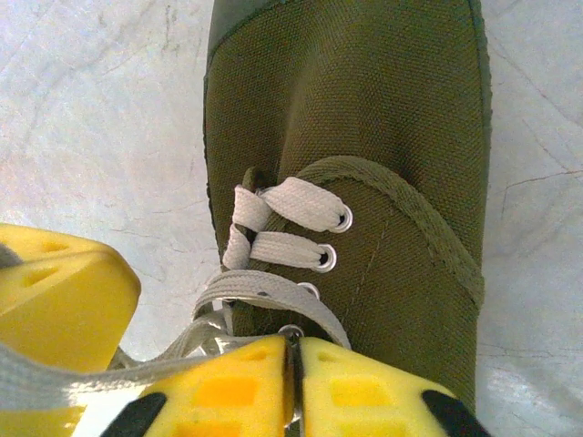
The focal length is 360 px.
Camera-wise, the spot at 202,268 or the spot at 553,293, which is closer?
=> The spot at 553,293.
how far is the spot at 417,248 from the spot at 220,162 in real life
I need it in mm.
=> 76mm.
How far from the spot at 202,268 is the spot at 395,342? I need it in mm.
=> 130mm.
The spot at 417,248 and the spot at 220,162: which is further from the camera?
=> The spot at 220,162.
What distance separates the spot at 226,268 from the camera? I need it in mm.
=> 102mm.
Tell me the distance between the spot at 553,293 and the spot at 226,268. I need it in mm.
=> 106mm.
